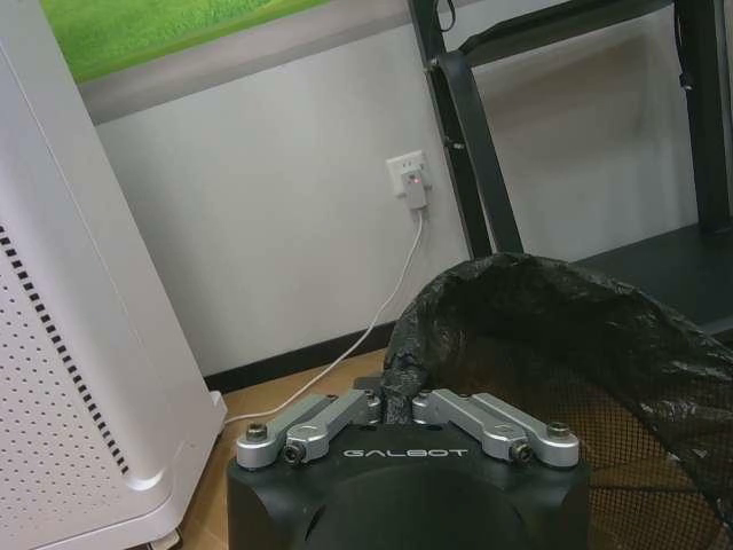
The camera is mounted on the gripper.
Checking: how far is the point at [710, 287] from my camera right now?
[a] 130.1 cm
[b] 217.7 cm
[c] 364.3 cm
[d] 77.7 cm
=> d
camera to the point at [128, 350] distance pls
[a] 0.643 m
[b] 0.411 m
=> a
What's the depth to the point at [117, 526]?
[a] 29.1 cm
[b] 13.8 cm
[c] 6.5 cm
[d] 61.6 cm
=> d
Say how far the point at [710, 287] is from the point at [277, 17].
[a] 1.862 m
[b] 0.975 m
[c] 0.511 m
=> b
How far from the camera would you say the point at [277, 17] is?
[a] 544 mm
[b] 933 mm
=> b
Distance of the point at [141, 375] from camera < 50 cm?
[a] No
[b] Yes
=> a
